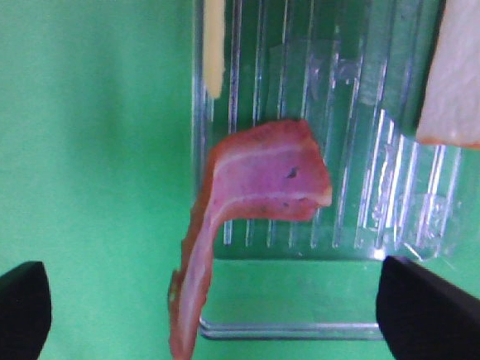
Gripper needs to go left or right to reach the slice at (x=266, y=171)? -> Right
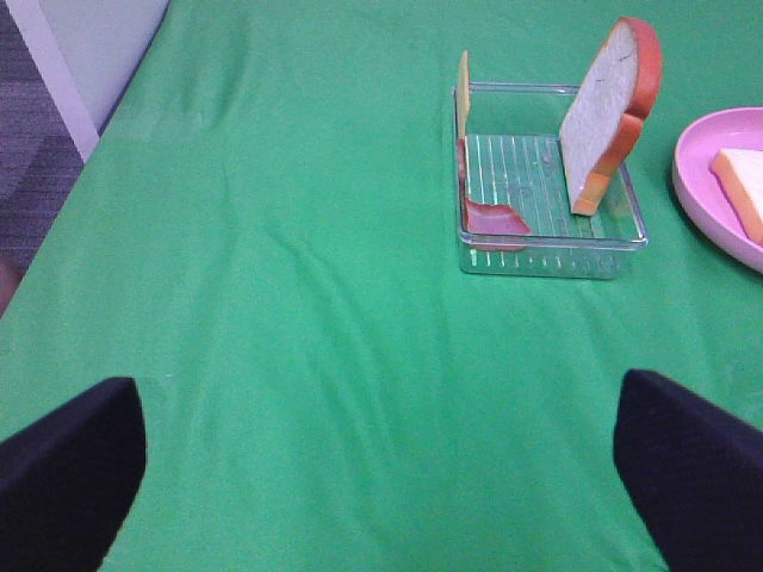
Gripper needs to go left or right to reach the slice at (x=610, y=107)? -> Right
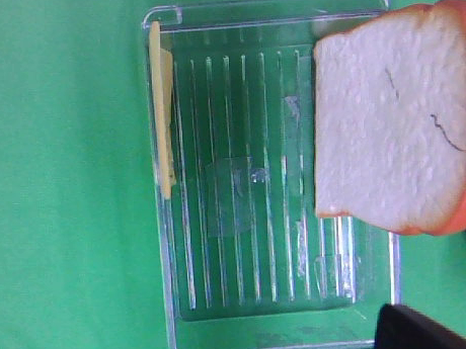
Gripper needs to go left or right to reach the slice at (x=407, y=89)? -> Right
